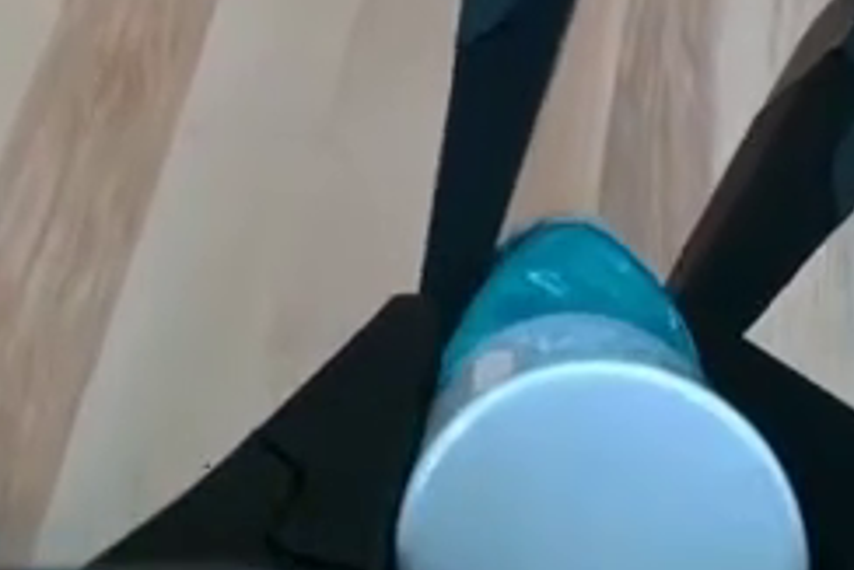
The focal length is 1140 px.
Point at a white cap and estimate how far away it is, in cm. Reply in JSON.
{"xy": [600, 536], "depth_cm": 6.4}
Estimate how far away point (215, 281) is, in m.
0.330
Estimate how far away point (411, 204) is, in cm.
34.6
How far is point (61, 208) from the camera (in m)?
0.335
